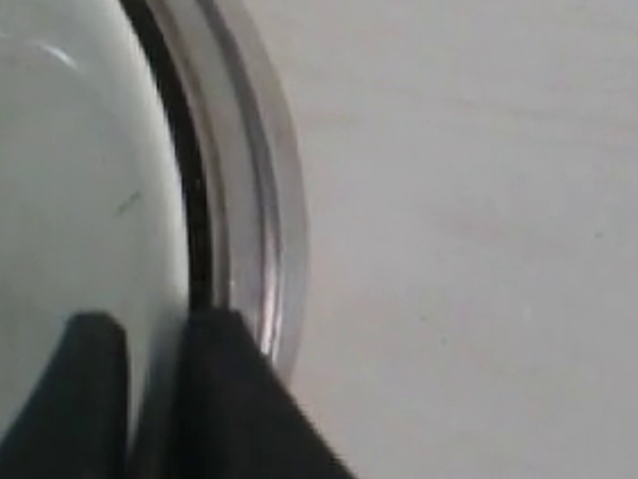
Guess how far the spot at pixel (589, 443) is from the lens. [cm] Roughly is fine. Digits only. 21
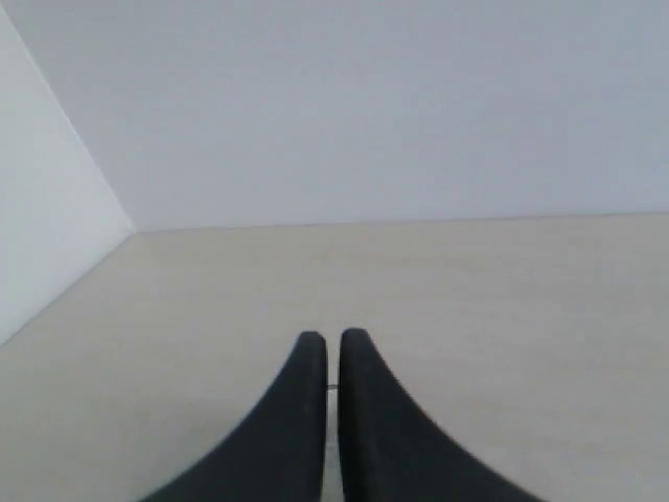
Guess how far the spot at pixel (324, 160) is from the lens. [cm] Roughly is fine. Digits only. 80
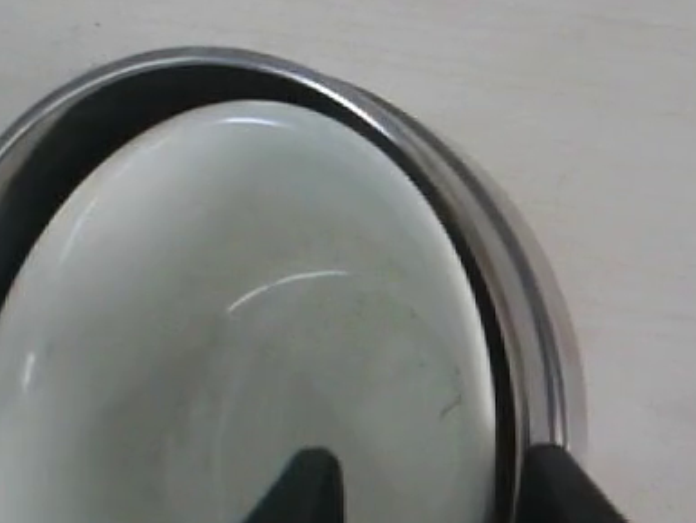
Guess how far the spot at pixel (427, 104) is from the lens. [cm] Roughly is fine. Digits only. 24
